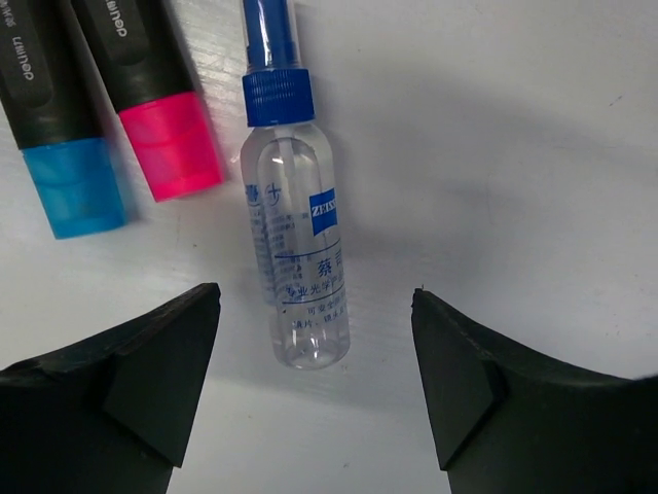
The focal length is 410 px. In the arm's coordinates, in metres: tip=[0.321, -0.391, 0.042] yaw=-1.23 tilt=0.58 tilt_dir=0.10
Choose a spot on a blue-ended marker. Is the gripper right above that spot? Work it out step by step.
Blue-ended marker: at (67, 180)
Going straight down, the gripper lands at: (312, 295)
Gap right in the picture: about -0.083 m
Gap up in the picture: about 0.042 m
Picture right, in the arm's axes = (cos(yaw), sin(yaw)) = (cos(-1.23), sin(-1.23)) = (0.334, -0.942)
Picture up, in the arm's axes = (-sin(yaw), cos(yaw)) = (0.942, 0.334)
Move = gap right * picture right + gap up * picture up = -0.083 * (0.334, -0.942) + 0.042 * (0.942, 0.334) = (0.012, 0.092) m
New position = tip + move = (0.321, -0.391) + (0.012, 0.092) = (0.333, -0.299) m
Distance to move = sqrt(0.012^2 + 0.092^2) = 0.093 m
Lined up (within 0.02 m)? 0.093 >= 0.02, so no
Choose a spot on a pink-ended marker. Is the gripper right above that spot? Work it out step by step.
Pink-ended marker: at (165, 134)
Going straight down, the gripper lands at: (312, 295)
Gap right in the picture: about -0.049 m
Gap up in the picture: about 0.058 m
Picture right, in the arm's axes = (cos(yaw), sin(yaw)) = (cos(-1.23), sin(-1.23)) = (0.334, -0.942)
Picture up, in the arm's axes = (-sin(yaw), cos(yaw)) = (0.942, 0.334)
Move = gap right * picture right + gap up * picture up = -0.049 * (0.334, -0.942) + 0.058 * (0.942, 0.334) = (0.038, 0.066) m
New position = tip + move = (0.321, -0.391) + (0.038, 0.066) = (0.359, -0.325) m
Distance to move = sqrt(0.038^2 + 0.066^2) = 0.076 m
Lined up (within 0.02 m)? 0.076 >= 0.02, so no
